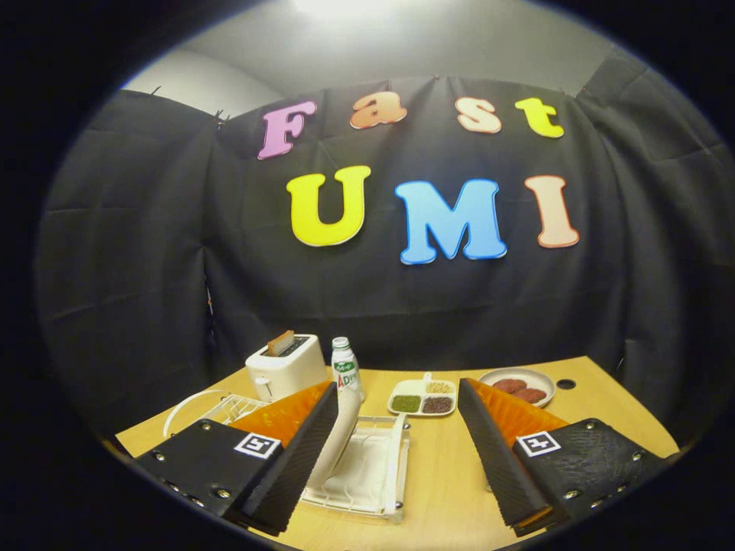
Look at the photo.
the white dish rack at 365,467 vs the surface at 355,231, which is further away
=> surface at 355,231
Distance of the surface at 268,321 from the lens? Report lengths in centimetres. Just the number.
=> 88.8
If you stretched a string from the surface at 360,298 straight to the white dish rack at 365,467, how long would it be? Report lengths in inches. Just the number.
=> 23.0
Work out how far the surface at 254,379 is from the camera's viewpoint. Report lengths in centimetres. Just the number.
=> 44.6
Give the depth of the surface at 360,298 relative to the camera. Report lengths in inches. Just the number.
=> 31.8
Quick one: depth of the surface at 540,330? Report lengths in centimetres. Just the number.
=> 67.1
